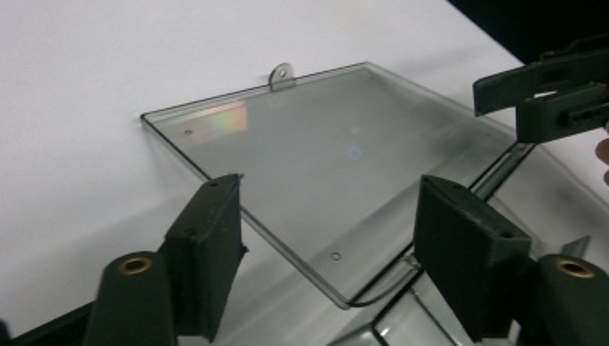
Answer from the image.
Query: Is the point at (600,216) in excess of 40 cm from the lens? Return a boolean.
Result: False
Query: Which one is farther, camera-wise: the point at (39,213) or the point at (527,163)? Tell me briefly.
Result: the point at (527,163)
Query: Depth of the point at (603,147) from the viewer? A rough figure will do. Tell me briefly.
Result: Maybe 24 cm.
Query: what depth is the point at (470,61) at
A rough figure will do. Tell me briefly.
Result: Roughly 37 cm from the viewpoint.
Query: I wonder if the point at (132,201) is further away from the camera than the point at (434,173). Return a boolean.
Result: False
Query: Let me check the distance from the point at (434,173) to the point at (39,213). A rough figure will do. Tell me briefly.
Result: Looks like 21 cm.
